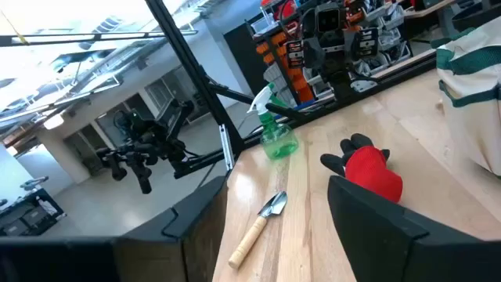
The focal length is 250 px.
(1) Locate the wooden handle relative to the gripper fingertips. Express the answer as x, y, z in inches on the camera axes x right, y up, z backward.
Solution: -1.1, -5.7, -10.1
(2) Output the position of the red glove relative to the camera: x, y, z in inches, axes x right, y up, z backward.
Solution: 5.7, -1.5, -12.3
